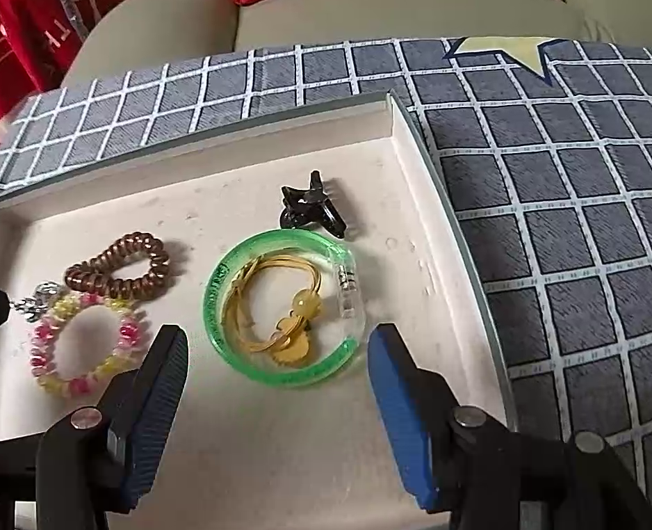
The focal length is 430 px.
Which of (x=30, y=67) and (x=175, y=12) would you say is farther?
(x=30, y=67)

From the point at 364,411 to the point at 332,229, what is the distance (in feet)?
0.286

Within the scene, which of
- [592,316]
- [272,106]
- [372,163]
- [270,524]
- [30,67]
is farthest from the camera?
[30,67]

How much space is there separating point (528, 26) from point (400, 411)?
0.524 metres

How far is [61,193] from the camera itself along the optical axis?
9.50 inches

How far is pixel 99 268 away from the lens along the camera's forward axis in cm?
22.0

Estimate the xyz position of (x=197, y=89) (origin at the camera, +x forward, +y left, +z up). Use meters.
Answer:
(0.308, 0.100, 0.139)

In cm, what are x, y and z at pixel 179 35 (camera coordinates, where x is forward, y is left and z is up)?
(48.4, 18.9, 30.3)

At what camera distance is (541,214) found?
21.3cm

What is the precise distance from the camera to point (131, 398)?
3.22 inches

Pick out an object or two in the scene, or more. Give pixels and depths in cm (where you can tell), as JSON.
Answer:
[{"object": "shallow cream tray", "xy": [420, 185], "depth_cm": 21.5}, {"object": "green bangle", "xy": [232, 345]}]

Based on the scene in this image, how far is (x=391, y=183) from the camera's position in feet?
0.763

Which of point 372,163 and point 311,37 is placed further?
point 311,37

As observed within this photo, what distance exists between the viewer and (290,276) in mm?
211

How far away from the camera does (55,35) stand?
56.9 centimetres

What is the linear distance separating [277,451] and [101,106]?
319mm

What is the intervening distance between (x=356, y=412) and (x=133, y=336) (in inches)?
4.51

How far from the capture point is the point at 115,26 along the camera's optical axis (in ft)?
1.648
